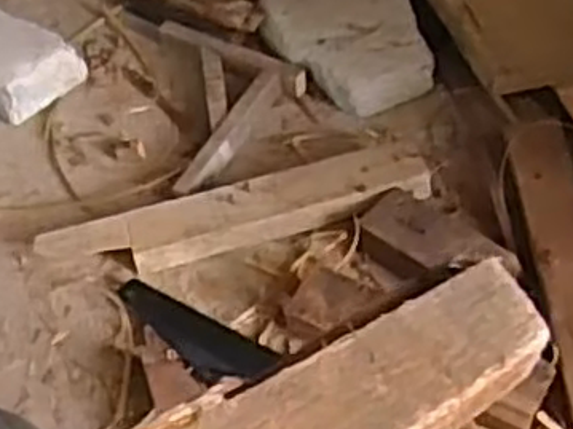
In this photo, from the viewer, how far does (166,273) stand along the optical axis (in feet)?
3.354

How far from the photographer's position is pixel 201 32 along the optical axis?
3.990 ft

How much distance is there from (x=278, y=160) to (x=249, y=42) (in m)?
0.171

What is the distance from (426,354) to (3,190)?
32.59 inches

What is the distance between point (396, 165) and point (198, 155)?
21.5 cm

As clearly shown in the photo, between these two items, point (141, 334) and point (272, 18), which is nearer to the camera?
point (141, 334)

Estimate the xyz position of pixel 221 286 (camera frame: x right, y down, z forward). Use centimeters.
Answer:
(-6.5, 7.2, 101.1)

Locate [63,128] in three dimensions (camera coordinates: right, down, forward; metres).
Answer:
(-0.257, -0.099, 1.161)

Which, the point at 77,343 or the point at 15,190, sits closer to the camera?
the point at 77,343

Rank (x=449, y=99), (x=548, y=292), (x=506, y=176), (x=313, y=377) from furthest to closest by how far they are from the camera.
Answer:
(x=449, y=99)
(x=506, y=176)
(x=548, y=292)
(x=313, y=377)

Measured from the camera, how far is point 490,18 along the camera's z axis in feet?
4.058

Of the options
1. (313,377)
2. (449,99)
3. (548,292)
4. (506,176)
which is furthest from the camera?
(449,99)

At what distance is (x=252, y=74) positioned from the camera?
1.193 metres

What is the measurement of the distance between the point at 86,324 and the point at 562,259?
0.455 metres

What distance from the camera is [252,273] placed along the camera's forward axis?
1.019 m

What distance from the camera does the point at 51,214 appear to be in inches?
42.35

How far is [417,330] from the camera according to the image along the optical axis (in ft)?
1.219

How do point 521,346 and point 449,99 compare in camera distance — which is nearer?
point 521,346

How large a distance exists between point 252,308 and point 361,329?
2.040 ft

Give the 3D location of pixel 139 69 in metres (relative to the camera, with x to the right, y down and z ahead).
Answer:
(-0.177, -0.175, 1.218)

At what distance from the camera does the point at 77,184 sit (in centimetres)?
110.4

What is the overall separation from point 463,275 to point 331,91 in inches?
30.30

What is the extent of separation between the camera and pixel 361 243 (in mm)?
998
